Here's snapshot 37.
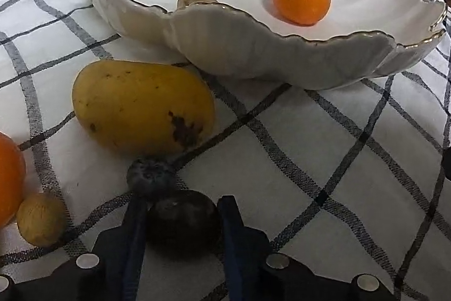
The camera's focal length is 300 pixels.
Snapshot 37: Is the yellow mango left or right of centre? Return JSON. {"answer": "left"}
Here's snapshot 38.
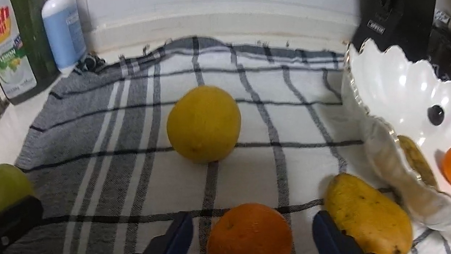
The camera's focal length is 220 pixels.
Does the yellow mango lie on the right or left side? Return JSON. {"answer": "right"}
